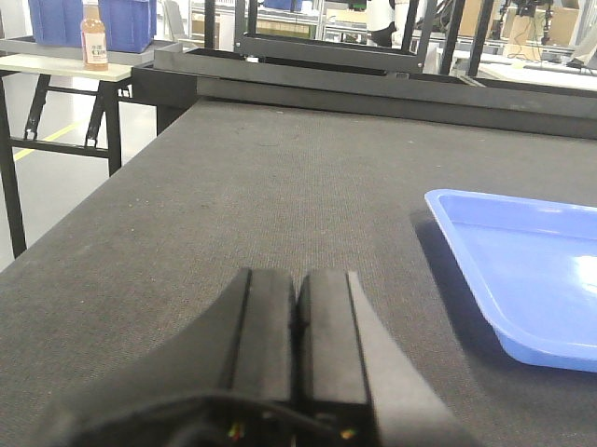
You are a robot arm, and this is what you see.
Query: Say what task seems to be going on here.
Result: The gripper is over a mostly bare table with an empty-looking blue tray, so the task isn't clear.
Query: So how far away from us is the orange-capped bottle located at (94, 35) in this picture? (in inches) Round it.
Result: 51 inches
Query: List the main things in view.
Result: Gripper, dark table, blue tray, bottle, blue bin, background tables
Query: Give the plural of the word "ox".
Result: Oxen
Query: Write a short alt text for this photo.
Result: A dark work surface with a shallow blue tray on the right and other tables in the background.
